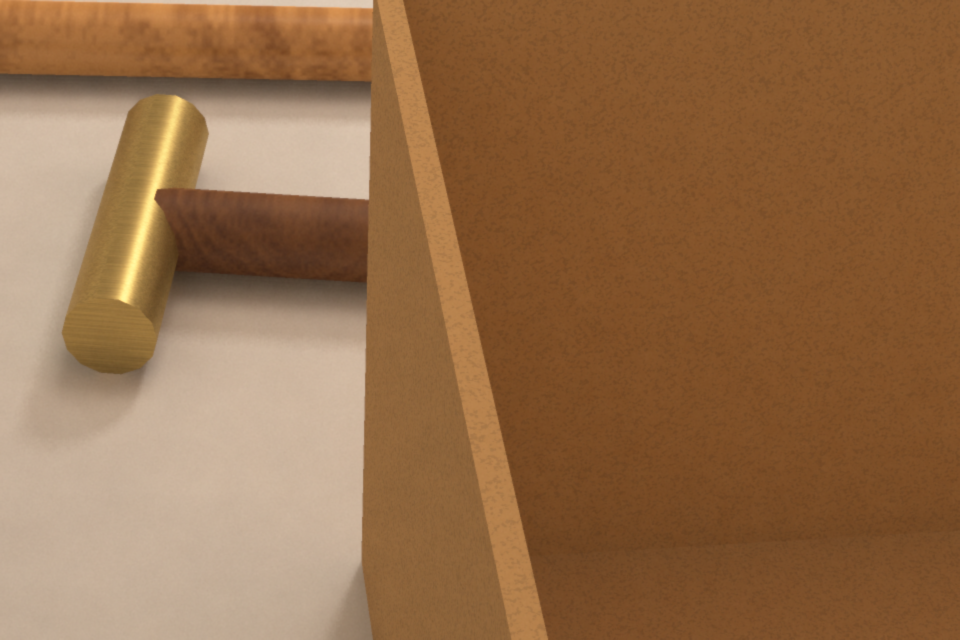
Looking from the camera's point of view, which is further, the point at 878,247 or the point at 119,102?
the point at 119,102

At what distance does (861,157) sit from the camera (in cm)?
57.2

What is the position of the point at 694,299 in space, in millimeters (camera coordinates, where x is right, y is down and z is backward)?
(52, -5, -590)

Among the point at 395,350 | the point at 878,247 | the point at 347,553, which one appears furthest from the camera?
the point at 347,553

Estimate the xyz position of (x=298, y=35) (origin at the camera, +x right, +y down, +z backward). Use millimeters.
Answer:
(-60, -95, -809)

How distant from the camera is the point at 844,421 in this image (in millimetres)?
620

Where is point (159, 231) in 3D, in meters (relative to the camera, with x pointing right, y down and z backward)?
(-0.094, -0.026, -0.709)

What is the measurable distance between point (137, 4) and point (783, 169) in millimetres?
313

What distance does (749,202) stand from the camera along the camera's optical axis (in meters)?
0.575

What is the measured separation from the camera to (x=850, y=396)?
61.5cm

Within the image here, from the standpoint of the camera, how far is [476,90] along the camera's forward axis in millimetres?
546

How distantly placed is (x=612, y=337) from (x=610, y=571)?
7.1 centimetres

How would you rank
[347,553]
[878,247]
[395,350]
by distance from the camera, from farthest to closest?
1. [347,553]
2. [878,247]
3. [395,350]

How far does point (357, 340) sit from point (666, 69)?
0.189 m

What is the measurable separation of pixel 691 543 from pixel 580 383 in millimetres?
65

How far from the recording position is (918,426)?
0.625 metres

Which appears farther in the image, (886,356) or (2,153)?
(2,153)

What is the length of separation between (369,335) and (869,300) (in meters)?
0.124

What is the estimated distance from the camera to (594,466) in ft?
2.027

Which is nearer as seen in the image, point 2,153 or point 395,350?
point 395,350

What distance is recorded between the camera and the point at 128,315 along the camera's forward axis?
0.679 m

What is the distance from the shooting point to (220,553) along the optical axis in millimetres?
633

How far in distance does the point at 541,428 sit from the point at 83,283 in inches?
6.08
